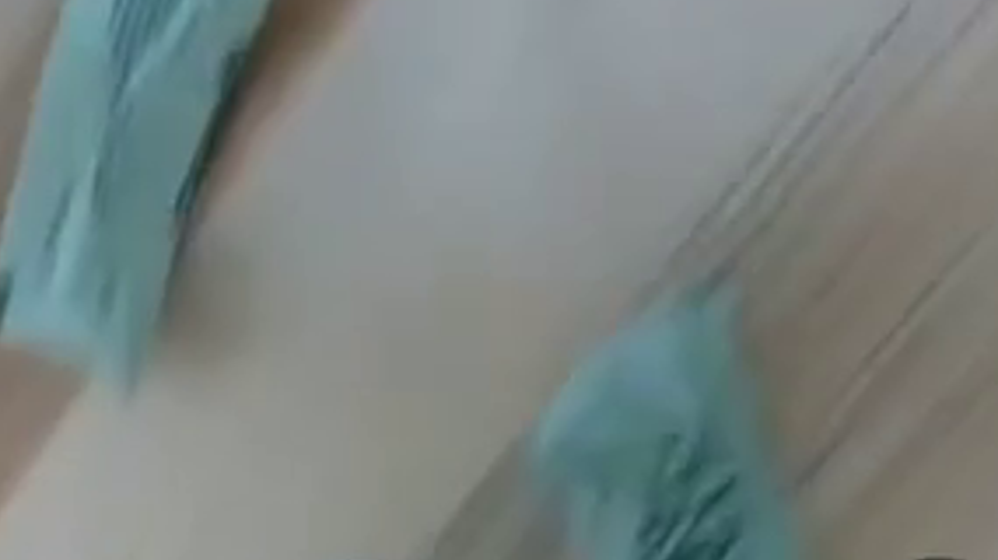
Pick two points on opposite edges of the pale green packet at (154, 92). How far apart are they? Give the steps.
Actual size ≈ 2.0 cm
Endpoints: (46, 60), (217, 111)
Size in pixels = sqrt((217 - 46)^2 + (111 - 60)^2) = 178 px
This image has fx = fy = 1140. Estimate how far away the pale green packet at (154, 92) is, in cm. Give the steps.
Distance from the camera = focal length * actual size / size in pixels = 1140 * 2.0 / 178 = 12.8 cm
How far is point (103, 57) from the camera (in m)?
0.12
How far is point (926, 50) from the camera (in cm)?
11.3
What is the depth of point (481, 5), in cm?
11.9
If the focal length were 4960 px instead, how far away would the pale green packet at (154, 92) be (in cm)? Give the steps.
Distance from the camera = focal length * actual size / size in pixels = 4960 * 2.0 / 178 = 55.7 cm
